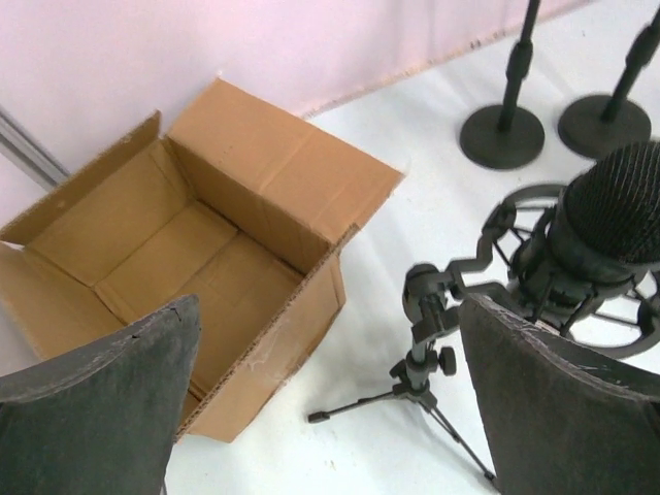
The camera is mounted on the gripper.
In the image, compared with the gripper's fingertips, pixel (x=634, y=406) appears lower.
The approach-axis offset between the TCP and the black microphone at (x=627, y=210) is 1.5 inches.
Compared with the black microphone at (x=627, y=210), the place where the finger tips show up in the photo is lower.
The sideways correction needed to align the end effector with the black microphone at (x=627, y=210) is 4.5 inches to the right.
